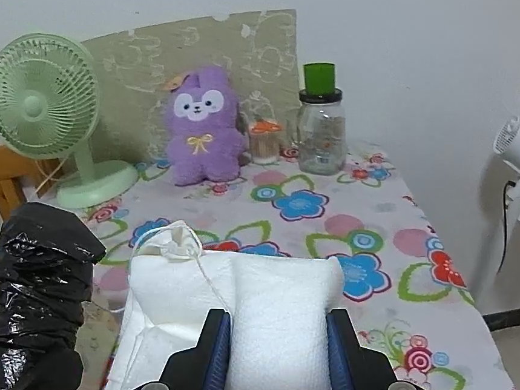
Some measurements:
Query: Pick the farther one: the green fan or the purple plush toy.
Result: The purple plush toy
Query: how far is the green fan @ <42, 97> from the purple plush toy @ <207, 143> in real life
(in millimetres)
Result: 289 mm
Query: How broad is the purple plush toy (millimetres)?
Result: 125 mm
